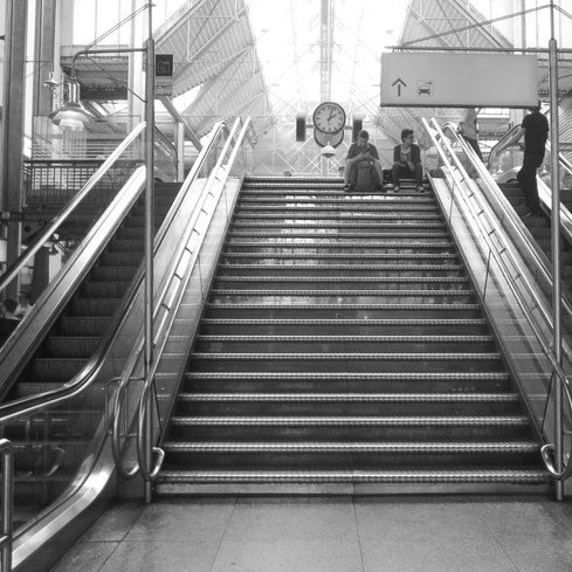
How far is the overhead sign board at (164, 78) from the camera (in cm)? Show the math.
Edges: (164, 53), (164, 97)
Real size: about 36.7 cm
Size in pixels = 97 - 53 = 44 px
Focal length: about 680 px
Distance from the camera = focal length * real size / size in pixels = 680 * 36.7 / 44 = 567.2 cm
